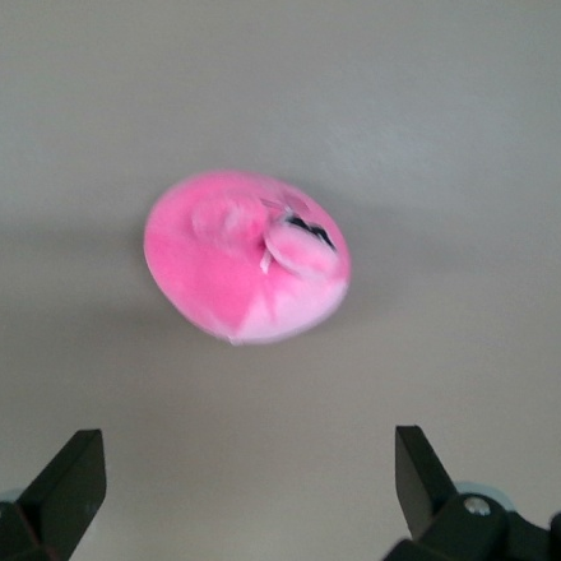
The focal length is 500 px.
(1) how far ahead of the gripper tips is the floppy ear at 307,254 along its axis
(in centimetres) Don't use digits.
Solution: Twenty-one centimetres.
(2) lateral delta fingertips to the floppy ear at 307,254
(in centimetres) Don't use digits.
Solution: Right by three centimetres.
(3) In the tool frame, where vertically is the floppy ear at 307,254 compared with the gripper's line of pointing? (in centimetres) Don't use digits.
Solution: Up by four centimetres.
